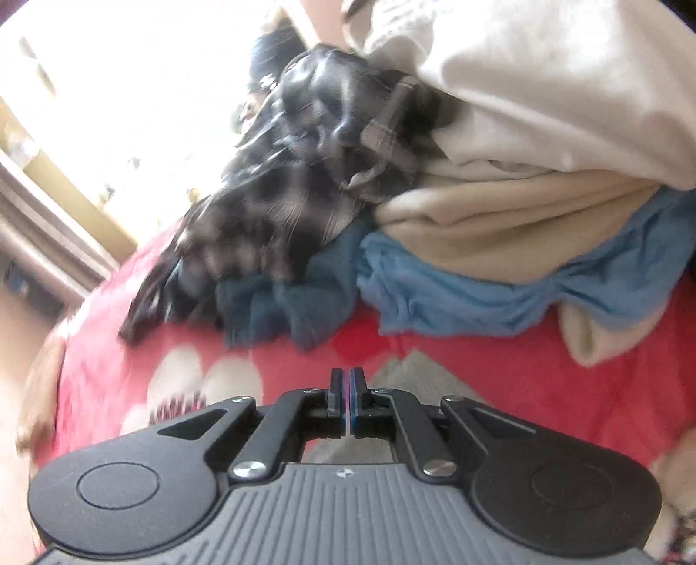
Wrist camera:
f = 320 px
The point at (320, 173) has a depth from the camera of 9.1 inches.
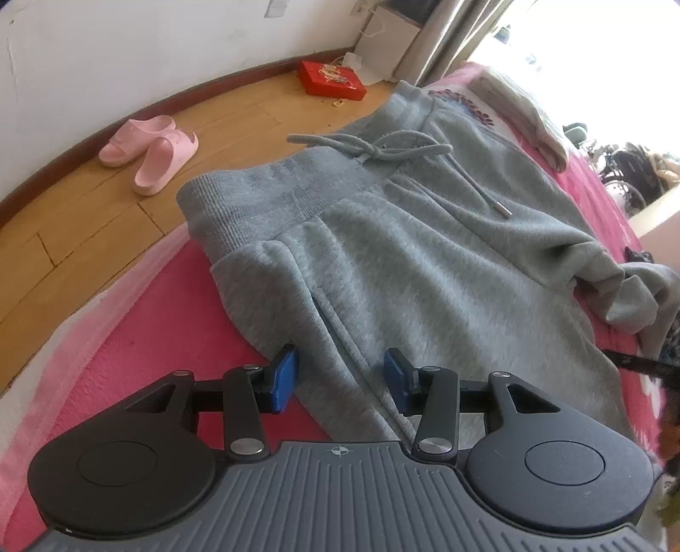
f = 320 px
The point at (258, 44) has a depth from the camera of 32.6 inches.
